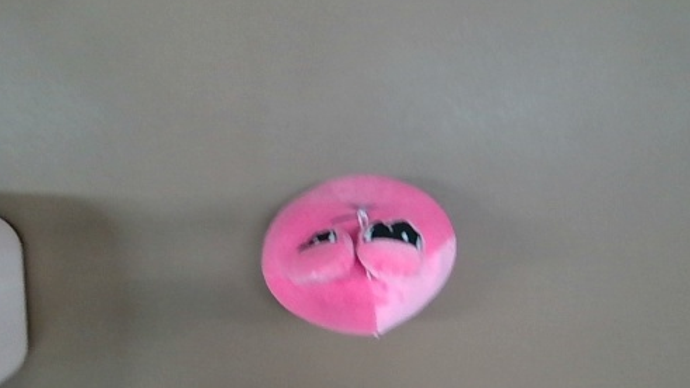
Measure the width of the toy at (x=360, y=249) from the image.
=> 6.8 inches
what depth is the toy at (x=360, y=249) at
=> 17.2 inches
